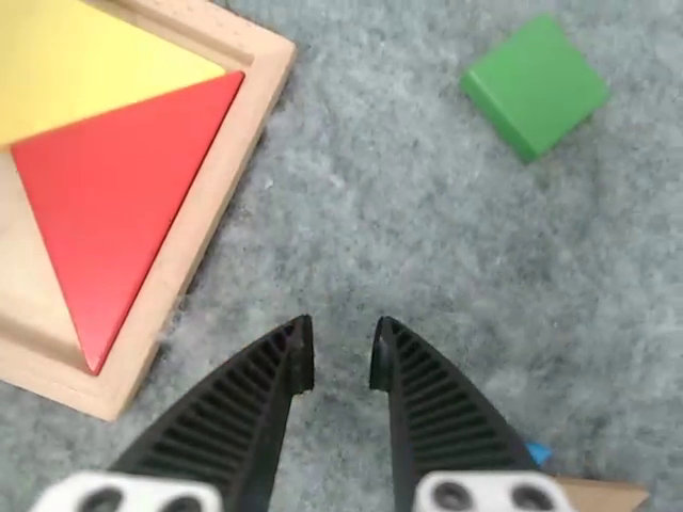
Q: What's the 3D distance the spot at (641, 63) to the spot at (108, 488)? Roughly is fine.
A: 20 centimetres
Q: What's the 3D distance the spot at (172, 372) to the spot at (656, 296)? Roughly is fine.
A: 16 centimetres
Q: What's the 3D distance the spot at (240, 432) to the spot at (605, 397)? Roughly is fine.
A: 12 centimetres
Q: Compute the depth of the spot at (605, 397) in camera coordinates. Roughly is fine.
A: 15 centimetres
Q: What is the depth value of the spot at (69, 352)? Roughly is fine.
A: 14 centimetres
